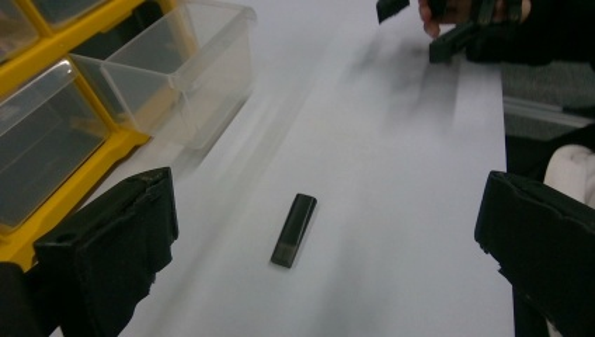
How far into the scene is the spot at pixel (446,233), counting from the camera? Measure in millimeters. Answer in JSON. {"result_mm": 236}
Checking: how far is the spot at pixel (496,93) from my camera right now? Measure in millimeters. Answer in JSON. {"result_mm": 334}
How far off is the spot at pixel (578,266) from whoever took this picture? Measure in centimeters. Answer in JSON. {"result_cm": 6.3}
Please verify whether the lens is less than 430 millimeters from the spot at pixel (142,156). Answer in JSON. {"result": true}
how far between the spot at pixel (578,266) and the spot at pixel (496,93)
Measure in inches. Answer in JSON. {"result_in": 13.1}
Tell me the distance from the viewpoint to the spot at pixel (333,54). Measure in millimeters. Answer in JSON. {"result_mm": 401}
